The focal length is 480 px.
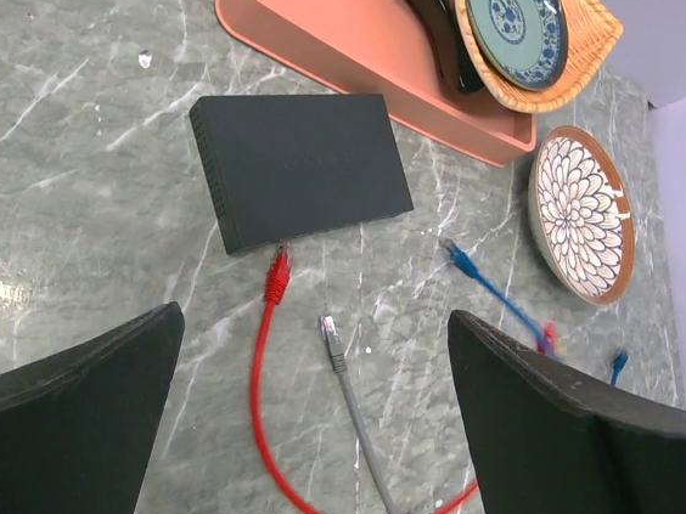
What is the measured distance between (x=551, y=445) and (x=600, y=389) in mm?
15

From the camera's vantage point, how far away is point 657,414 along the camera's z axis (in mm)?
71

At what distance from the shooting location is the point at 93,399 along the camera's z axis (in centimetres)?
9.4

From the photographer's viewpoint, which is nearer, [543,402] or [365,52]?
[543,402]

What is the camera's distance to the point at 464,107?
1.507ft

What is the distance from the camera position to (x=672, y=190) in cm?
78.3

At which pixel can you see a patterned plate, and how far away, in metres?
(579, 213), 0.578 metres

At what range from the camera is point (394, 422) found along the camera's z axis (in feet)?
1.225

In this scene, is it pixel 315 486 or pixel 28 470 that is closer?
pixel 28 470

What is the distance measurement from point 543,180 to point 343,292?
1.011 ft

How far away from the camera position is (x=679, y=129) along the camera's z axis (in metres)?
0.789

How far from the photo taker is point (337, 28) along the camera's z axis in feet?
1.276

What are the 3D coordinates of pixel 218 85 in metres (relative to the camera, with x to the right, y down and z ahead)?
(-0.088, -0.120, 0.332)

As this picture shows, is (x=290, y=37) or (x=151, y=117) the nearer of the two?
(x=151, y=117)

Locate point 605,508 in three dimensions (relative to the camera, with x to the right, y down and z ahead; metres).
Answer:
(0.036, 0.035, 0.065)

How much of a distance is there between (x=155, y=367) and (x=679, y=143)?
3.008 feet

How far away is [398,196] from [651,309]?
0.504 meters

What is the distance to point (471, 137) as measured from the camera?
1.500 feet
